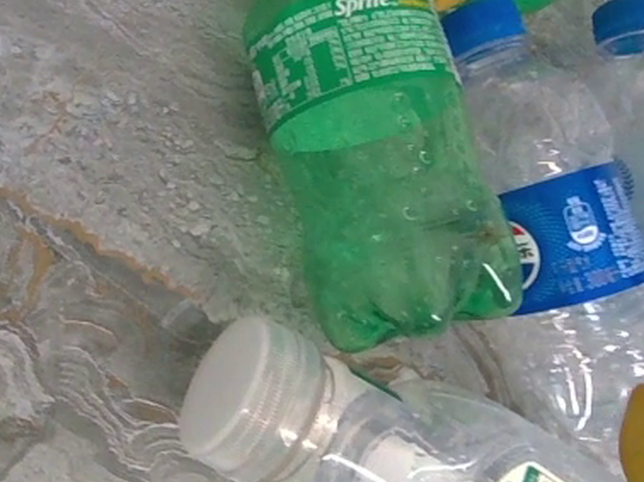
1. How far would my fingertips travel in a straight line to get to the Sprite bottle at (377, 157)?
around 3.9 in
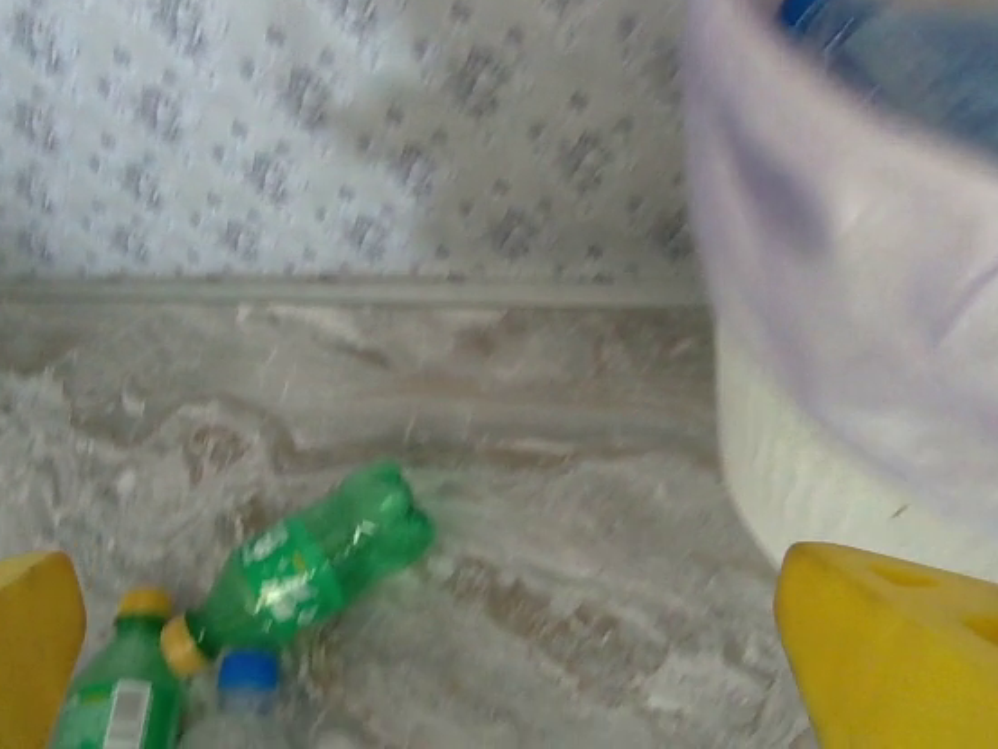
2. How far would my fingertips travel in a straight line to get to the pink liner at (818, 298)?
around 5.4 in
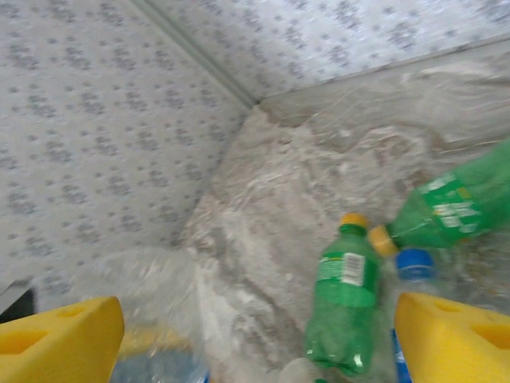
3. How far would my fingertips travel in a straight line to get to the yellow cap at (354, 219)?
around 10.8 in
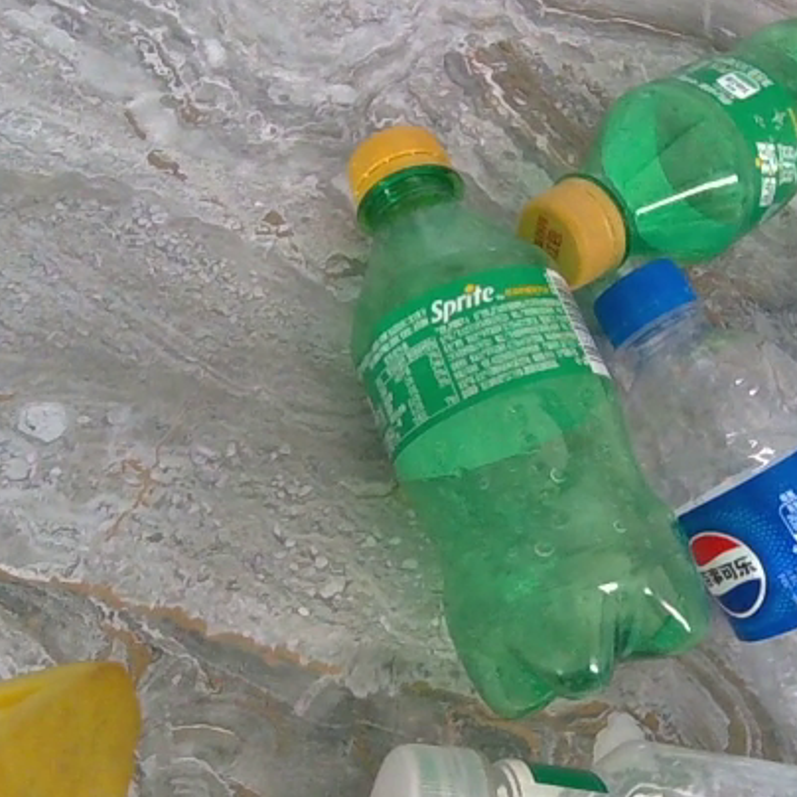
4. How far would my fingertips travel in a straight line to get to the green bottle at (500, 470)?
around 3.4 in
